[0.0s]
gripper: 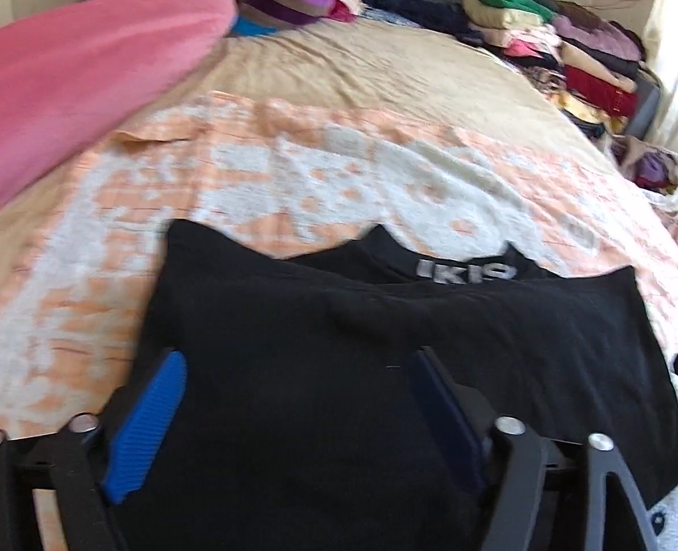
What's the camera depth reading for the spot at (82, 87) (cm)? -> 30 cm
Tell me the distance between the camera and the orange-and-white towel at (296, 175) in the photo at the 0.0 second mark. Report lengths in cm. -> 33 cm
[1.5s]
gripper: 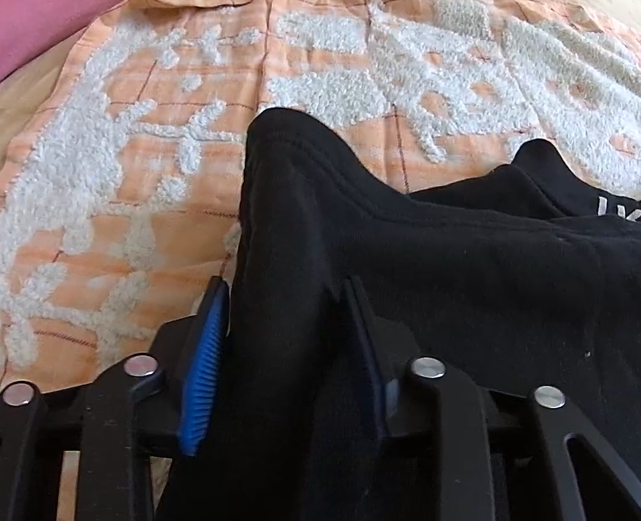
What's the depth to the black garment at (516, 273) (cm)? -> 13 cm
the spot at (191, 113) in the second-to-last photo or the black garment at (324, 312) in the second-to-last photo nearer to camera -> the black garment at (324, 312) in the second-to-last photo
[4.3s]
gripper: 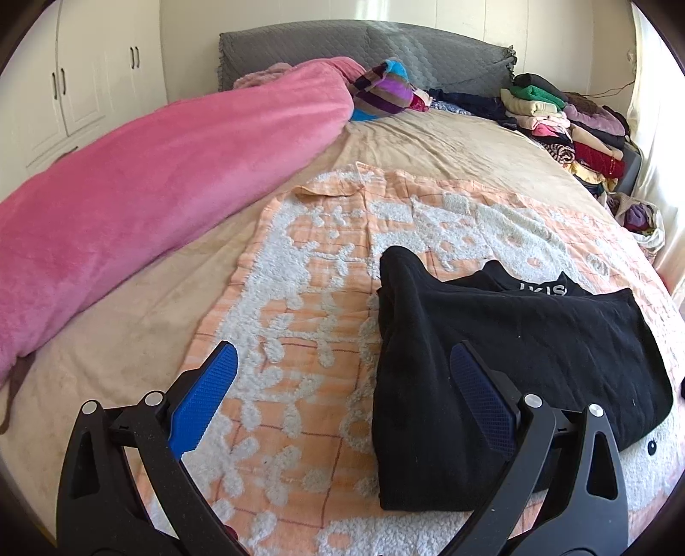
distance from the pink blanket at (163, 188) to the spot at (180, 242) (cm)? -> 8 cm
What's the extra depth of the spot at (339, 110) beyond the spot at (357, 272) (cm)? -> 31 cm
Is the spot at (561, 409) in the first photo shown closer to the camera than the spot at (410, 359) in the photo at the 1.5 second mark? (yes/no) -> no
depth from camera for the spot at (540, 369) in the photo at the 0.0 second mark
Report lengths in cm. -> 19 cm
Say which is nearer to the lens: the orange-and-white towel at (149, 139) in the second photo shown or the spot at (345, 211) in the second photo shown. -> the spot at (345, 211) in the second photo shown
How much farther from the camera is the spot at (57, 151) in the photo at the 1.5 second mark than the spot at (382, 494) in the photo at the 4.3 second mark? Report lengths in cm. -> 8 cm
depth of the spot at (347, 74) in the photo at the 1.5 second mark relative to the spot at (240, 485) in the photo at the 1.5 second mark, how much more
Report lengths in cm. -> 14 cm
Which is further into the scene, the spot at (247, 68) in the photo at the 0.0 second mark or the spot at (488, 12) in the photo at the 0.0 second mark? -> the spot at (488, 12) in the photo at the 0.0 second mark
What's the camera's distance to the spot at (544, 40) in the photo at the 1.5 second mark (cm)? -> 25 cm
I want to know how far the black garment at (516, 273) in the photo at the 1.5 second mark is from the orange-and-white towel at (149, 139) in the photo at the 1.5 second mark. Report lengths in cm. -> 19 cm
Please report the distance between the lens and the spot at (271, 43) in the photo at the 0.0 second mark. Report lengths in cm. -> 72 cm
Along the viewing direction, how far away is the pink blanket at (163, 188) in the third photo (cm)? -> 28 cm
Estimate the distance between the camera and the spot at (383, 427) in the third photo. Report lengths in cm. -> 14 cm
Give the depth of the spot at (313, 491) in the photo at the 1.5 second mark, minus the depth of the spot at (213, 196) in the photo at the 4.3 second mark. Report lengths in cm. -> -25 cm
